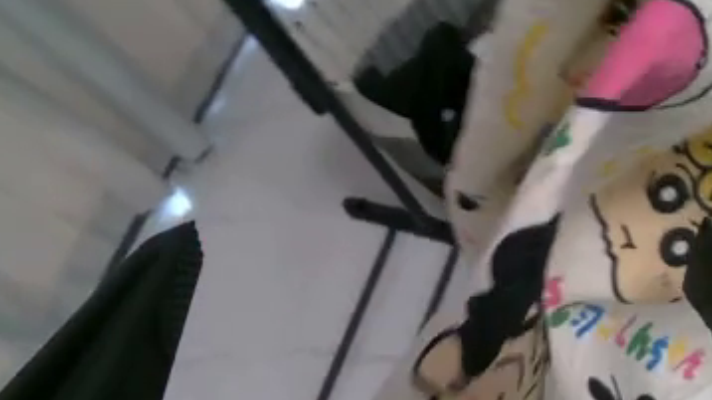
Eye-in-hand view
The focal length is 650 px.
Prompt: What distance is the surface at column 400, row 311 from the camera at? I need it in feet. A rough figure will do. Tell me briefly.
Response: Approximately 4 ft.

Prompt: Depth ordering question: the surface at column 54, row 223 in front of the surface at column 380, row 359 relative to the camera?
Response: no

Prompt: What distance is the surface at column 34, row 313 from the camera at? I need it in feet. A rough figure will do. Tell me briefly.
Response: Maybe 5 ft.

